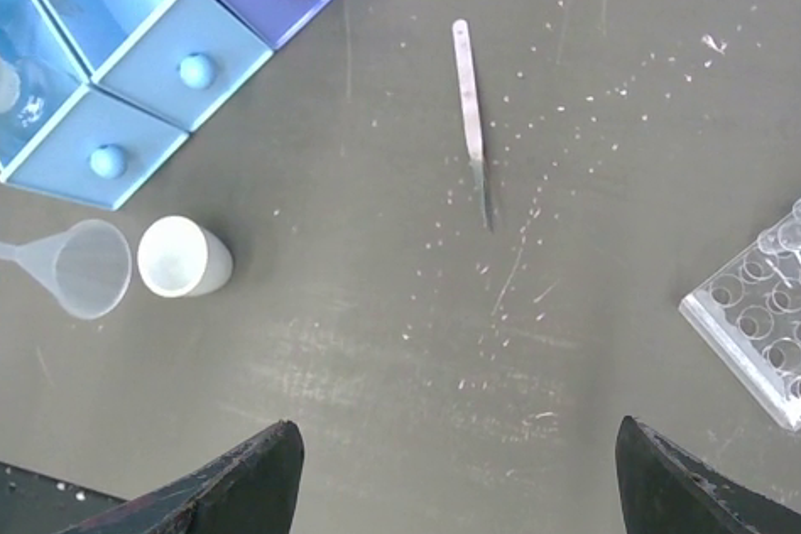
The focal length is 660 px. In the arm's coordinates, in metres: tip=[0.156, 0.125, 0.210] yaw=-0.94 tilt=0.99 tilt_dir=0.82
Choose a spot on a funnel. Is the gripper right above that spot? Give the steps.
Funnel: pixel (81, 264)
Where the gripper would land: (566, 421)
Error right in the picture: about -0.313 m
Error up in the picture: about 0.096 m
Picture right, in the arm's axes = (cos(yaw), sin(yaw)) = (cos(-0.94), sin(-0.94)) = (0.590, -0.808)
Picture up, in the arm's axes = (-sin(yaw), cos(yaw)) = (0.808, 0.590)
Move = error right * picture right + error up * picture up = -0.313 * (0.590, -0.808) + 0.096 * (0.808, 0.590) = (-0.107, 0.310) m
Target = tip + move = (0.156, 0.125) + (-0.107, 0.310) = (0.049, 0.435) m
Distance to move = sqrt((-0.107)^2 + 0.310^2) = 0.328 m
Lined up (within 0.02 m)? 0.328 >= 0.02, so no
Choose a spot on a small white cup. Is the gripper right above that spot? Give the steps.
Small white cup: pixel (183, 262)
Where the gripper would land: (566, 421)
Error right in the picture: about -0.209 m
Error up in the picture: about 0.086 m
Picture right, in the arm's axes = (cos(yaw), sin(yaw)) = (cos(-0.94), sin(-0.94)) = (0.590, -0.808)
Picture up, in the arm's axes = (-sin(yaw), cos(yaw)) = (0.808, 0.590)
Move = error right * picture right + error up * picture up = -0.209 * (0.590, -0.808) + 0.086 * (0.808, 0.590) = (-0.054, 0.220) m
Target = tip + move = (0.156, 0.125) + (-0.054, 0.220) = (0.102, 0.345) m
Distance to move = sqrt((-0.054)^2 + 0.220^2) = 0.227 m
Lined up (within 0.02 m)? 0.227 >= 0.02, so no
